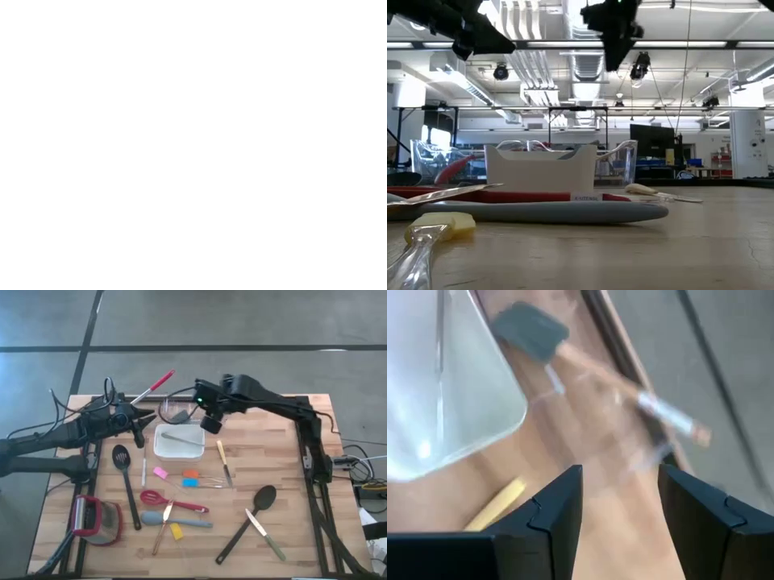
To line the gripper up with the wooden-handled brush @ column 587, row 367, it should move 29 millimetres to the left and 18 millimetres up.
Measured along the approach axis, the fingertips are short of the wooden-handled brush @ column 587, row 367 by 233 millimetres.
